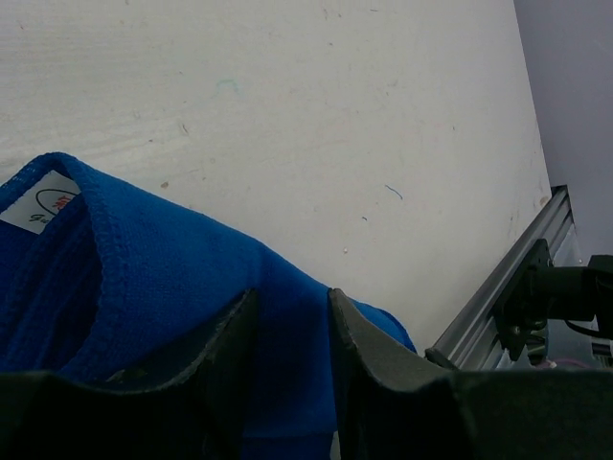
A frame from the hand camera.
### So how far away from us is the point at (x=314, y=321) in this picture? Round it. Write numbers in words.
six inches

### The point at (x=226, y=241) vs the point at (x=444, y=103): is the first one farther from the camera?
no

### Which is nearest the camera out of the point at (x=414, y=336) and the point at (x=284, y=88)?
the point at (x=284, y=88)

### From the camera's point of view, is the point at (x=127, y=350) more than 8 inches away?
no

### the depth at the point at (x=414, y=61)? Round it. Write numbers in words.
thirteen inches

